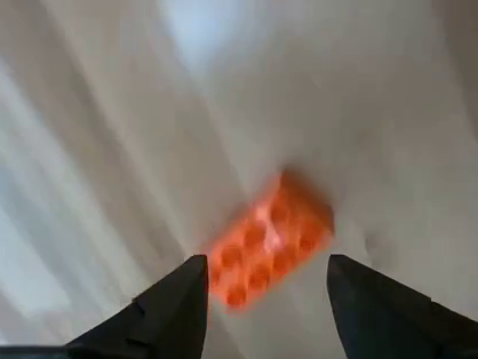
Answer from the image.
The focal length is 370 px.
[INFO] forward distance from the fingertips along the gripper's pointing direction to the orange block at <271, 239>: 5.4cm
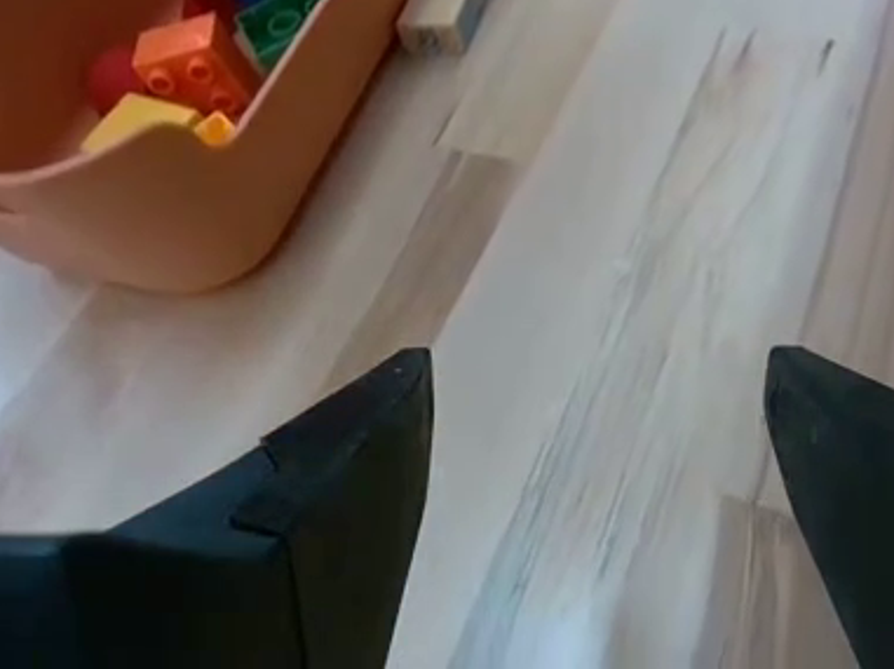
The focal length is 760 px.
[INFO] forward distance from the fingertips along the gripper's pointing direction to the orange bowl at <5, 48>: 19.5cm
